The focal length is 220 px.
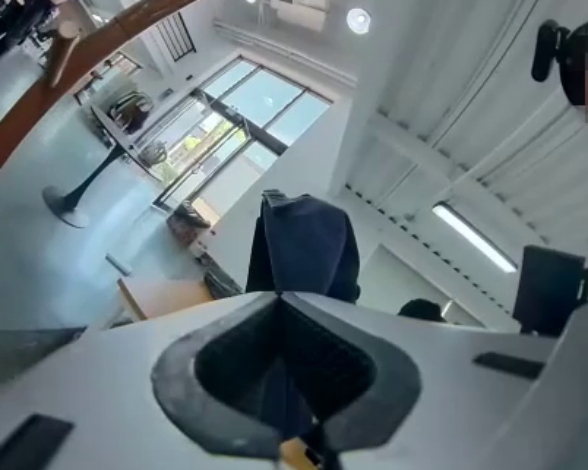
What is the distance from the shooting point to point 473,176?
200.0 cm

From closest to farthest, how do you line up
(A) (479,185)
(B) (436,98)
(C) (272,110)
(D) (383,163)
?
1. (B) (436,98)
2. (A) (479,185)
3. (D) (383,163)
4. (C) (272,110)

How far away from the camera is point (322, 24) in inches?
141.14

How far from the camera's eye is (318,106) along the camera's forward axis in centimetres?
475.1

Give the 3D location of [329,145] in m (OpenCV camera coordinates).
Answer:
(0.756, -1.786, 4.228)

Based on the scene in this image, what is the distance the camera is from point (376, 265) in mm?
4160

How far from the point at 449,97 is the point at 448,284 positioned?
3.695 meters

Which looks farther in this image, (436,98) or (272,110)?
(272,110)

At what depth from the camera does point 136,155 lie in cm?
134.7

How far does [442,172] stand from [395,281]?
2.627 metres

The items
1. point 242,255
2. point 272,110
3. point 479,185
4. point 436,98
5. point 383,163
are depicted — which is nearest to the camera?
point 436,98

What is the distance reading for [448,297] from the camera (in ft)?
13.312

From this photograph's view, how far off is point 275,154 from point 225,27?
4282 millimetres

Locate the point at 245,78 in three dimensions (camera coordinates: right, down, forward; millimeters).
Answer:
(-1277, -4109, 4813)

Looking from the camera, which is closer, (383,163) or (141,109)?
(383,163)

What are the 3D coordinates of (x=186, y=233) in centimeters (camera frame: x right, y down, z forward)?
(-200.3, 3.0, 392.3)

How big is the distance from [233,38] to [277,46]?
166.6cm

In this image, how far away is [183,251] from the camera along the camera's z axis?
3.928 metres

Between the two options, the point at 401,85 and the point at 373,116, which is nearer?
the point at 401,85

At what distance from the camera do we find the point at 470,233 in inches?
85.66

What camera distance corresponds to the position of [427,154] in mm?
2036

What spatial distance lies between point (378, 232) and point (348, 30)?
4.336 meters

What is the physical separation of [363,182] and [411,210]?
904mm
